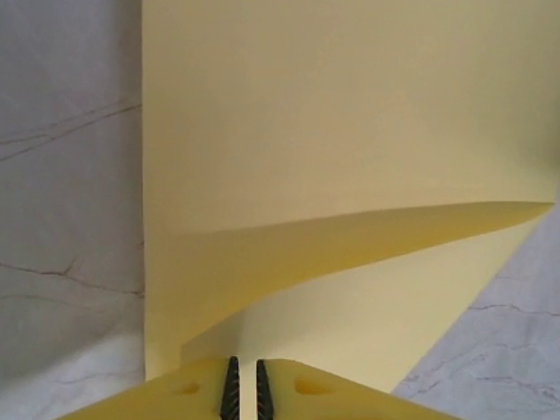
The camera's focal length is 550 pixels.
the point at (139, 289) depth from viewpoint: 0.103 m.
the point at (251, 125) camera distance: 0.103 m.
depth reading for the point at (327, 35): 0.105 m.
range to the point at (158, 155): 0.096 m.
